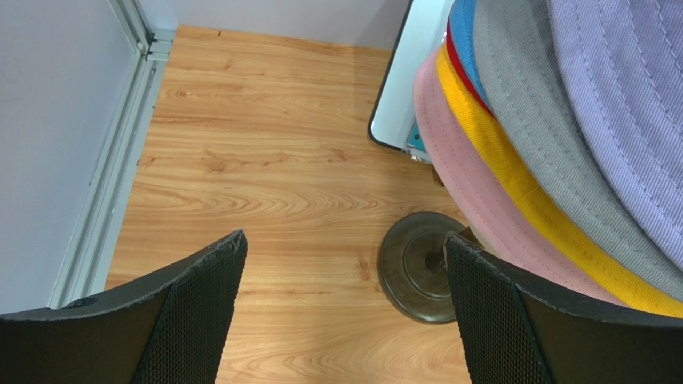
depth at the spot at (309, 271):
46 cm
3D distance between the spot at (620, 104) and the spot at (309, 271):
40 cm
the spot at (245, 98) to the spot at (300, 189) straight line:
18 cm
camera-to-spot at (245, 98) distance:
56 cm
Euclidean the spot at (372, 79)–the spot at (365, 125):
10 cm
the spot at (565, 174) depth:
12 cm
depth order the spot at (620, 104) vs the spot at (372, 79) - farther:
the spot at (372, 79)
